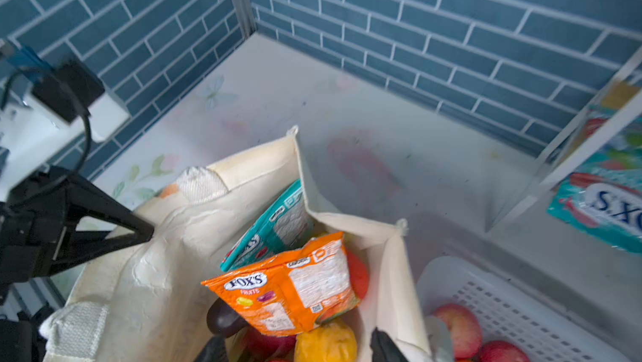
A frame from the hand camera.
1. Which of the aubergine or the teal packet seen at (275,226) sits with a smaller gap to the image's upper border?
The teal packet.
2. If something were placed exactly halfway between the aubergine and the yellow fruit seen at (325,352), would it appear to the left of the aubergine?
No.
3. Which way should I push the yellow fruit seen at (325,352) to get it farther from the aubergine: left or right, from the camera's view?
Right.
